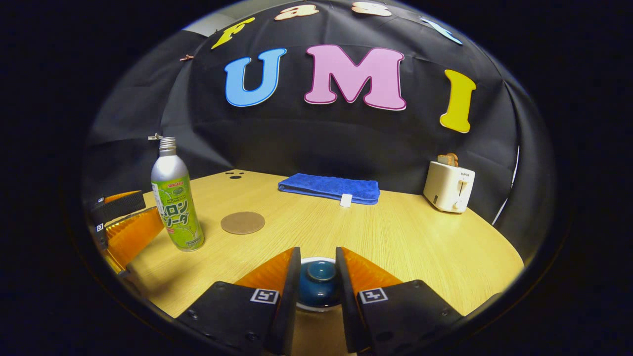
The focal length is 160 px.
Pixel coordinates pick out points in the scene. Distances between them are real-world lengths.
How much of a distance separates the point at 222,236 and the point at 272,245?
108mm

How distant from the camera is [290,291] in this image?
0.07 meters

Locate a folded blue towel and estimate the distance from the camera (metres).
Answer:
[329,189], 0.570 metres

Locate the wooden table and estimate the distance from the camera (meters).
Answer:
[420, 237], 0.279 meters

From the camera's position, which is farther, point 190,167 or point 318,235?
point 190,167

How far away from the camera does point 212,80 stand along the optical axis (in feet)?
1.88

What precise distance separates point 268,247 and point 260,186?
1.349ft

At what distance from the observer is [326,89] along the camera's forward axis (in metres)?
0.52

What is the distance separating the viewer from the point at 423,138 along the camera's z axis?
49.9 centimetres

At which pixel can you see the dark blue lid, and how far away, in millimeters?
[320, 279], 106 millimeters

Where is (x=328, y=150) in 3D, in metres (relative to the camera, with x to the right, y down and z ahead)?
(0.048, -0.151, 0.642)

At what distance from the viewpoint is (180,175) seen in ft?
0.53

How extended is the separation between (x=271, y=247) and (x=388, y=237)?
0.773 feet

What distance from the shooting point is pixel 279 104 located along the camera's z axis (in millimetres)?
593

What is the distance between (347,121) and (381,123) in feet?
0.43

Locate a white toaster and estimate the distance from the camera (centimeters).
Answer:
(449, 187), 38.0 centimeters

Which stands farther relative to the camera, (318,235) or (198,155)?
(198,155)

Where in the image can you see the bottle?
[176,202]

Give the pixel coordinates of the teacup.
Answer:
(316, 260)

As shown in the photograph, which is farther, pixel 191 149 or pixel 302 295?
pixel 191 149

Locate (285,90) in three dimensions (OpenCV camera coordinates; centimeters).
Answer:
(-13.2, -43.7, 55.6)

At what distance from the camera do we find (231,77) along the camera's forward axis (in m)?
0.55

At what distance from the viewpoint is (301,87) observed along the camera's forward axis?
0.54 meters
